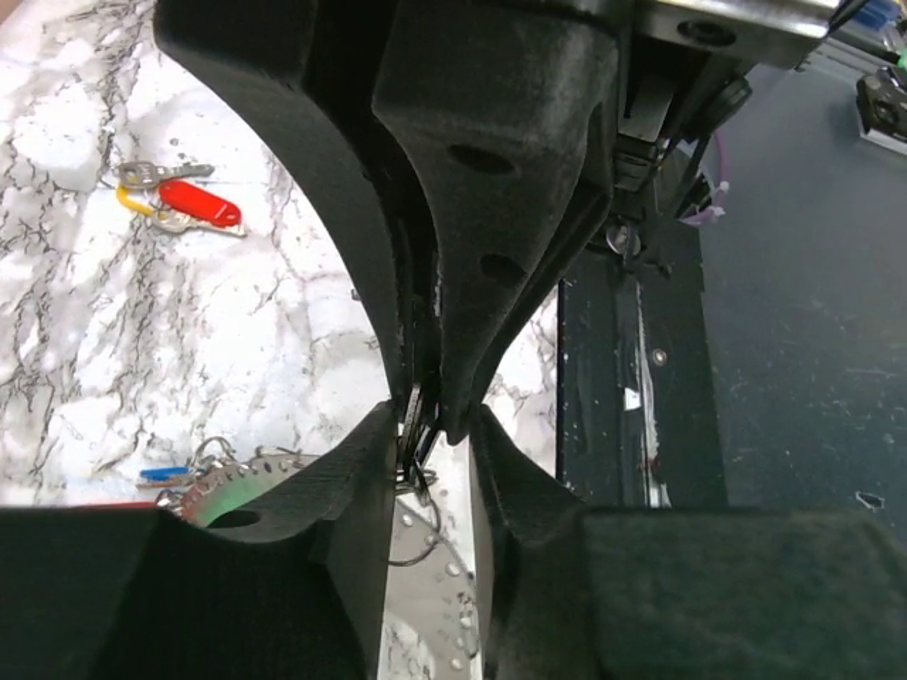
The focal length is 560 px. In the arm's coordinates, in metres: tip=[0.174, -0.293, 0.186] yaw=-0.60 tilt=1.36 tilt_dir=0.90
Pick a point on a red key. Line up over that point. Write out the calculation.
Red key: pixel (184, 197)
Going straight down, the gripper lands at: (433, 417)
Offset right in the image ≈ -0.120 m
Offset up in the image ≈ 0.182 m
Image right, in the arm's axes = (cos(yaw), sin(yaw)) = (cos(-0.60), sin(-0.60)) = (0.825, -0.565)
Image up, in the arm's axes = (-sin(yaw), cos(yaw)) = (0.565, 0.825)
Move = offset right * image right + offset up * image up = -0.120 * (0.825, -0.565) + 0.182 * (0.565, 0.825) = (0.004, 0.218) m
Target = tip + move = (0.174, -0.293) + (0.004, 0.218) = (0.178, -0.075) m
Distance to move = sqrt(0.004^2 + 0.218^2) = 0.218 m
Lined up to begin with (within 0.02 m)? 0.218 >= 0.02, so no
